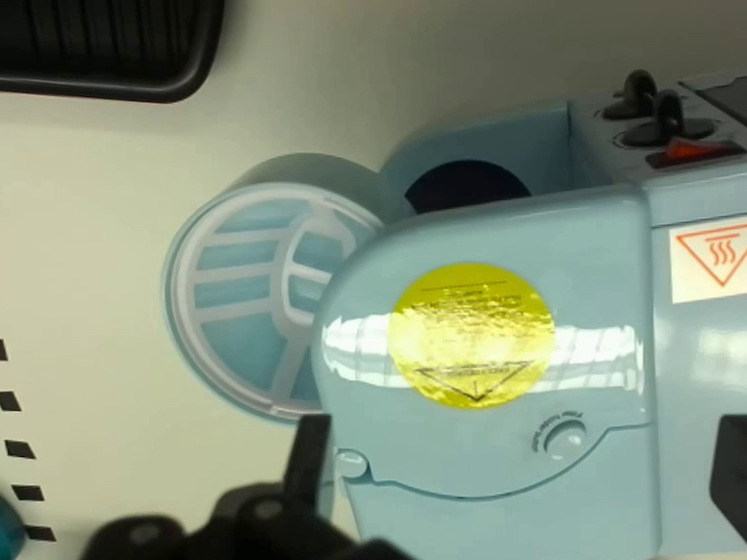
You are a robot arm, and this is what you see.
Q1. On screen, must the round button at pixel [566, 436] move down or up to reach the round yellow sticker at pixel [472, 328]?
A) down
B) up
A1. B

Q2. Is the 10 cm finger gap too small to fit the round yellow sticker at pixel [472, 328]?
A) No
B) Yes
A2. A

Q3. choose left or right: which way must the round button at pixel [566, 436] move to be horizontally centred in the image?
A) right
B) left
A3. B

